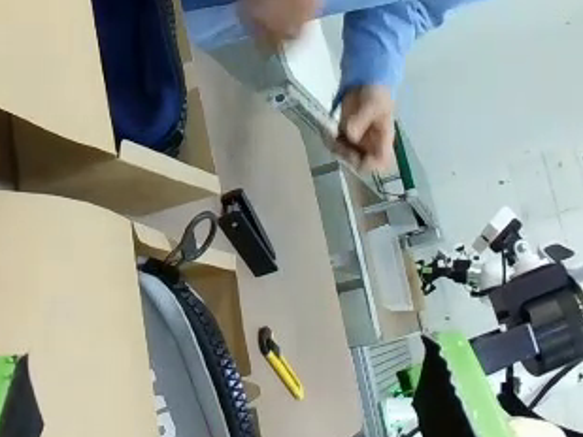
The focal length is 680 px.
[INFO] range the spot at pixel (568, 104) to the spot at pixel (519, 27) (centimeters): 53.7
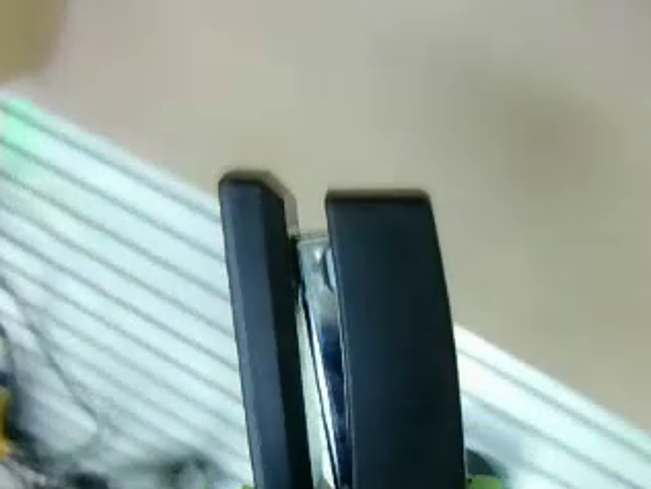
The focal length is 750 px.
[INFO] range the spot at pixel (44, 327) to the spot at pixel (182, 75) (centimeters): 40.0
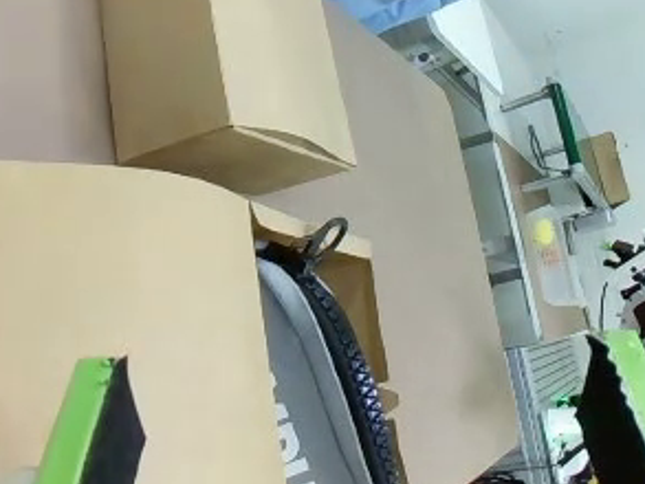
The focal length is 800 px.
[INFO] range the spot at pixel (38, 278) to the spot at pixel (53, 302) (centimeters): 1.2
